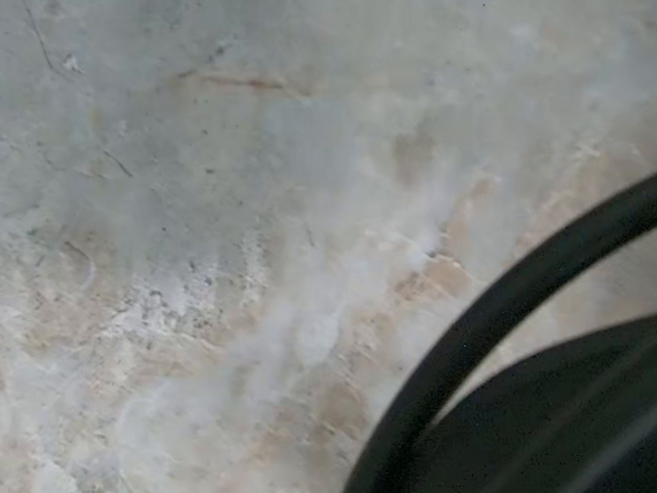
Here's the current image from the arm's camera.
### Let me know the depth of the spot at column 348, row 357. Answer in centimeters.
14.8 centimetres

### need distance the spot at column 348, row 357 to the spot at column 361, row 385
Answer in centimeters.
0.8 centimetres

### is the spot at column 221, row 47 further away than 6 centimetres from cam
yes

